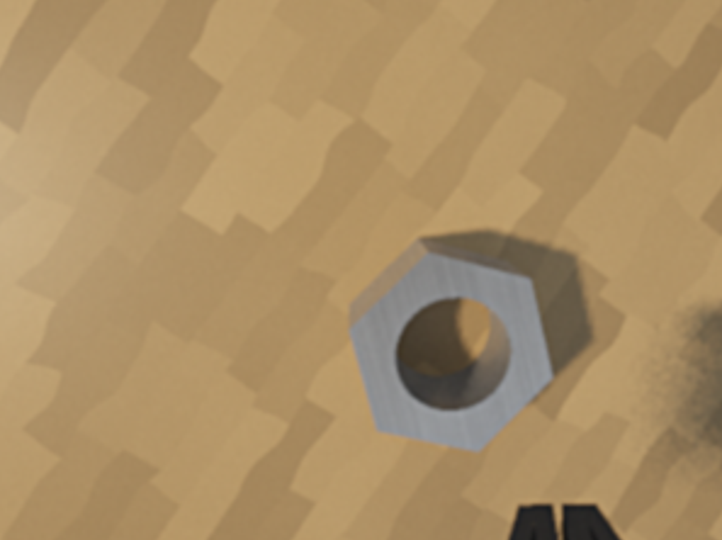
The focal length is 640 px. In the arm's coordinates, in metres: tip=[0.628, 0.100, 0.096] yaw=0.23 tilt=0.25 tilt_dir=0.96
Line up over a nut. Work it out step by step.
Nut: at (467, 390)
Where the gripper would land: (459, 343)
Gap right in the image: about -0.001 m
Gap up in the image: about -0.007 m
Image right, in the arm's axes = (cos(yaw), sin(yaw)) = (cos(0.23), sin(0.23)) = (0.974, 0.228)
Image up, in the arm's axes = (-sin(yaw), cos(yaw)) = (-0.228, 0.974)
Move = gap right * image right + gap up * image up = -0.001 * (0.974, 0.228) + (-0.007) * (-0.228, 0.974) = (0.001, -0.007) m
Goal = tip + move = (0.628, 0.100) + (0.001, -0.007) = (0.629, 0.093) m
Distance to move = sqrt(0.001^2 + (-0.007)^2) = 0.007 m
Lined up already (within 0.02 m)? 0.007 < 0.02, so yes
